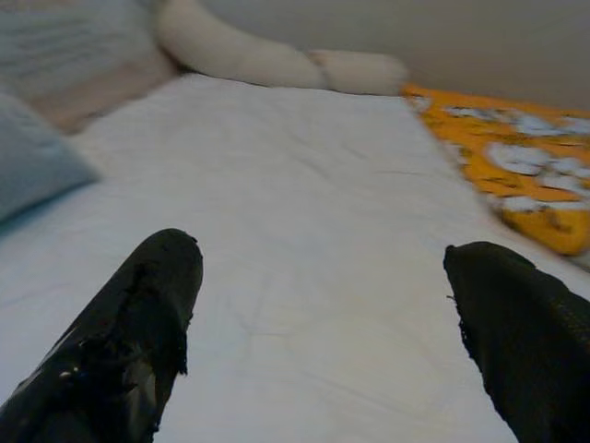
### How much farther from the viewer is the point at <364, 219> than the point at <221, 399>, in centimeters? Round it.
24

### What depth would a depth sensor at the camera report for the point at <537, 274>, in centimeters? Round it.
8

### The point at <487, 282> vs the point at <42, 62>: is the first one nearer the camera? Answer yes or no.
Yes.

